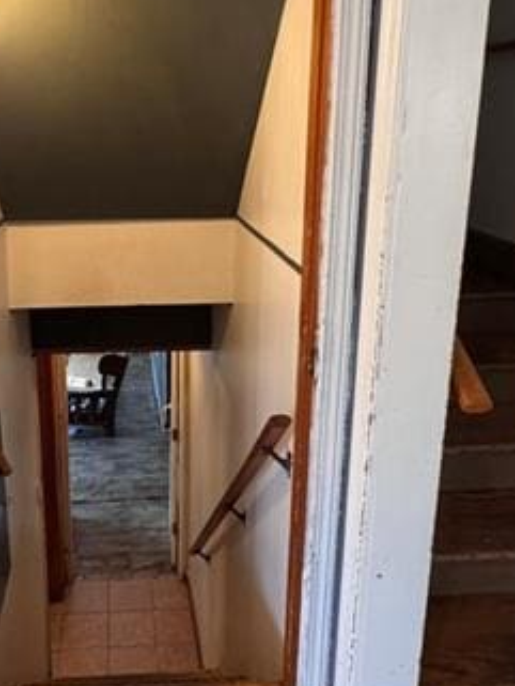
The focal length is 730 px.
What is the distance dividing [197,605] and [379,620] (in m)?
3.54

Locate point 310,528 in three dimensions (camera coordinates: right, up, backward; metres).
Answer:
(0.10, -0.38, -1.62)

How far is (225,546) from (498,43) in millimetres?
2459

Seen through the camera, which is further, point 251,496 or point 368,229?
point 251,496

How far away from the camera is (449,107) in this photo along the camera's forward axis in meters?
1.20

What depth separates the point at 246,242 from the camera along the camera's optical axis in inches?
106

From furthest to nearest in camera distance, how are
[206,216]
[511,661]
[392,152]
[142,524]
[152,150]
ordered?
[142,524] → [206,216] → [152,150] → [511,661] → [392,152]

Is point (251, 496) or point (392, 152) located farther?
point (251, 496)

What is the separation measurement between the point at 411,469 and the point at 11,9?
1.48 metres

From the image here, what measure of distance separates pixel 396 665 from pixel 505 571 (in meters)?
0.69

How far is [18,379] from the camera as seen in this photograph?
328 centimetres

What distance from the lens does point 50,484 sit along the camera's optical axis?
15.9ft

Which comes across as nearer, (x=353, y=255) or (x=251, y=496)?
(x=353, y=255)

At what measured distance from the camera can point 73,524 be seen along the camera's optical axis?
6.49 meters

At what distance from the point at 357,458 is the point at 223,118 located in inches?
51.0

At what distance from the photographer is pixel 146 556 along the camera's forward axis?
6089 mm

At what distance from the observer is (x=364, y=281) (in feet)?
4.48

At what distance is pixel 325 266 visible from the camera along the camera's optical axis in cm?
141

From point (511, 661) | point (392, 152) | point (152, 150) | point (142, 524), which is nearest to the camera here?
point (392, 152)

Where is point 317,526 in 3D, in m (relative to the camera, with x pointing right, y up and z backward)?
(0.11, -0.37, -1.61)

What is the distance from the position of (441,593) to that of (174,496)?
4046 millimetres

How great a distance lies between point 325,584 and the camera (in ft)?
5.39

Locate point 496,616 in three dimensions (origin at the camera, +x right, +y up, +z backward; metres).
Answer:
(0.59, -0.69, -2.09)
